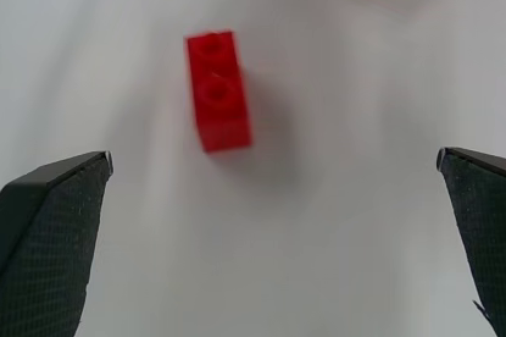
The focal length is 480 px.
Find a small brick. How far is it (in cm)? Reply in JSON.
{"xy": [218, 89], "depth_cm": 15.1}
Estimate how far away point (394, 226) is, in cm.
14.2
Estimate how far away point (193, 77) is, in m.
0.15
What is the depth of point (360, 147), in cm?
15.6
